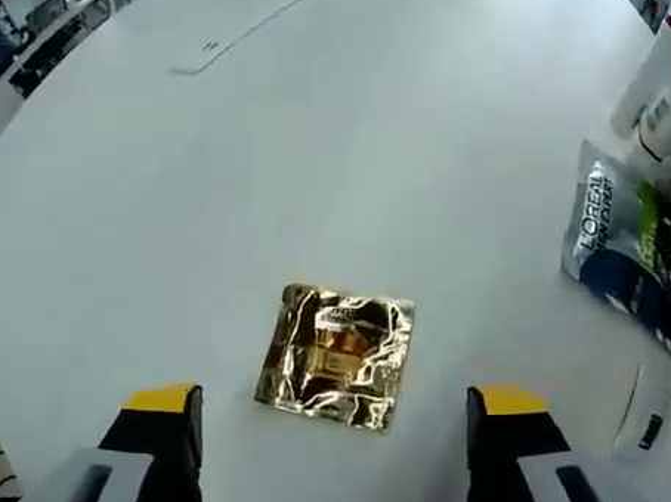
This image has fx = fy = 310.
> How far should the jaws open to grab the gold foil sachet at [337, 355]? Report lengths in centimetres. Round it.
Roughly 6 centimetres
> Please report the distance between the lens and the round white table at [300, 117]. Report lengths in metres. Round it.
Roughly 0.20 metres
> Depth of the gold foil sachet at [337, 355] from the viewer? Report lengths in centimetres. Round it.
Roughly 14 centimetres
